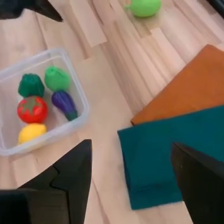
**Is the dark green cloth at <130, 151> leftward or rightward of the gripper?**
Right.

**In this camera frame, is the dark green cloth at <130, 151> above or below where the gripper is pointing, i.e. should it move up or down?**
Down.

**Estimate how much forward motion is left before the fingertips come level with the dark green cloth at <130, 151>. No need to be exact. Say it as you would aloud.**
Twenty centimetres.

